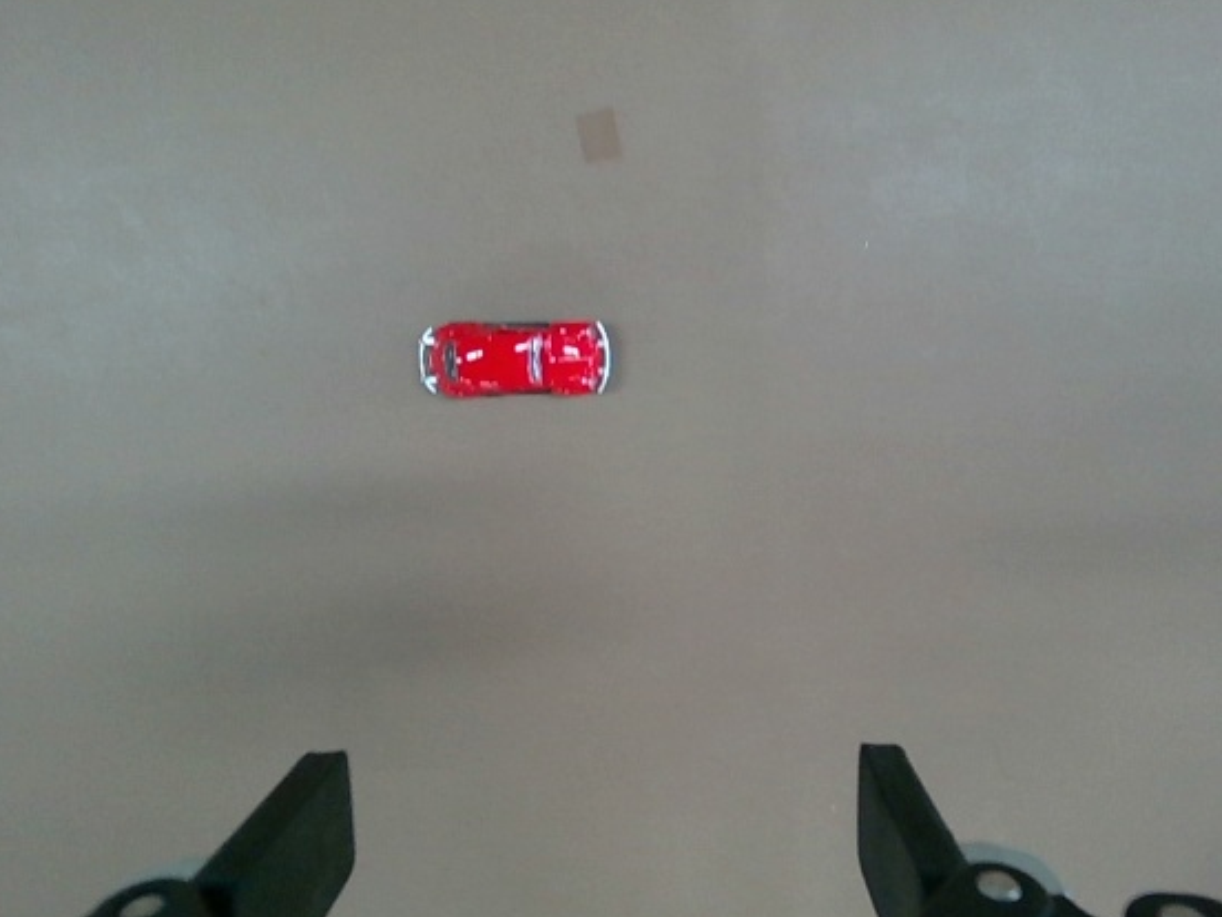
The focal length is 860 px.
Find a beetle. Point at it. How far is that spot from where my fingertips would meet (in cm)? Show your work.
Where the fingertips would meet: at (610, 763), depth ≈ 16.4 cm
Beetle: at (514, 359), depth ≈ 51.4 cm
Ahead = object depth - fingertip depth = 51.4 - 16.4 = 35.0 cm
Right of the fingertips ≈ -7.9 cm
Down from the fingertips ≈ -11.0 cm
Straight-line distance = √(ahead² + right² + down²) = √(35.0² + (-7.9)² + (-11.0)²) = 37.5 cm
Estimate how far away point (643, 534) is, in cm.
56.1
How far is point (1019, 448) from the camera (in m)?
0.551
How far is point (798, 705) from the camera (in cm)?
58.4
